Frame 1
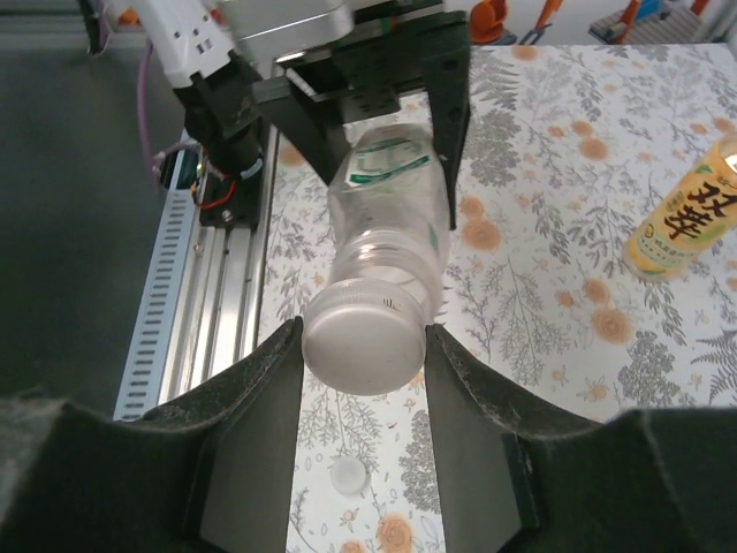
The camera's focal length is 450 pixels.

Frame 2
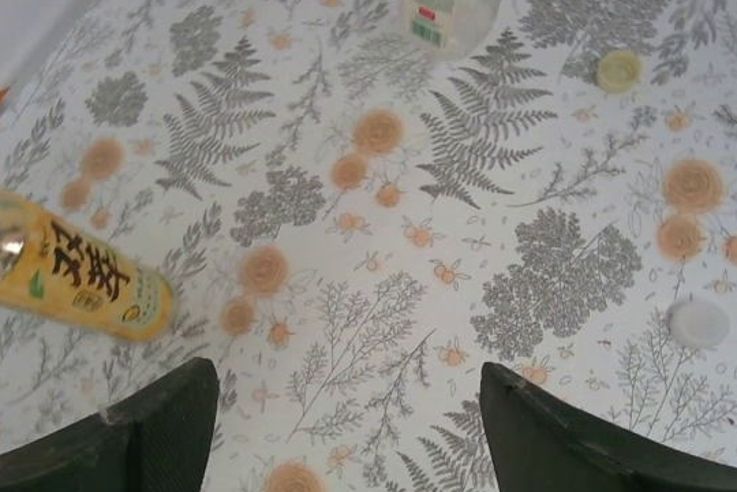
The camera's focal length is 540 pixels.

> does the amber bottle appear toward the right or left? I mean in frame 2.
left
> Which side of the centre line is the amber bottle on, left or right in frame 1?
right
